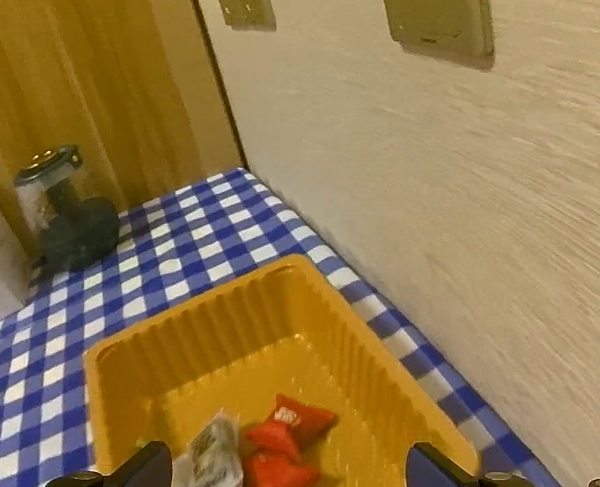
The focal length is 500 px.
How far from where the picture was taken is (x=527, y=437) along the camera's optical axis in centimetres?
30.3

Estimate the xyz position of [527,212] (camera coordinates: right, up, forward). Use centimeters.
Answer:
(11.5, 1.9, 24.0)

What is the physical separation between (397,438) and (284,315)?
0.567 ft

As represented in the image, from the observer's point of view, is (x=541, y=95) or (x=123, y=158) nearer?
(x=541, y=95)

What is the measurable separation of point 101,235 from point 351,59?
0.458m

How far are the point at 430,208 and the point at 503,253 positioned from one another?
0.074 metres

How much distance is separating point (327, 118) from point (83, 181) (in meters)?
0.378

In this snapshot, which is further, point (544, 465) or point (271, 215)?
point (271, 215)

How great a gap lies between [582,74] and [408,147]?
0.166 metres

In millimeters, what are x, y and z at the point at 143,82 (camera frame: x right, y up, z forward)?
(-231, 251, 719)

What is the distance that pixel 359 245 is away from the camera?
49.0 cm

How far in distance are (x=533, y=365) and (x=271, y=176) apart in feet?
1.665

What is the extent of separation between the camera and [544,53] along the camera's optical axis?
186 mm

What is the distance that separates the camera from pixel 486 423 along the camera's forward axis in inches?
12.93

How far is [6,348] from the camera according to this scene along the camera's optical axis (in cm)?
56.5

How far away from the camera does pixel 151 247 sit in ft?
2.209

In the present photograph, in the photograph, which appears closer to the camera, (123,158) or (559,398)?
(559,398)

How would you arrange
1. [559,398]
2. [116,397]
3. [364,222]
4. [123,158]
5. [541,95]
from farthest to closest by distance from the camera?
[123,158], [364,222], [116,397], [559,398], [541,95]

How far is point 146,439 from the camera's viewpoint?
371mm

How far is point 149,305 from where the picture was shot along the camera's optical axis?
0.562m

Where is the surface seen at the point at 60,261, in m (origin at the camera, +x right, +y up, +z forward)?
(-0.340, -0.016, 0.670)

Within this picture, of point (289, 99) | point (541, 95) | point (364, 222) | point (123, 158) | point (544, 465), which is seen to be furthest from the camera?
point (123, 158)

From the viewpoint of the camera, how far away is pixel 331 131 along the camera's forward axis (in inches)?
17.69
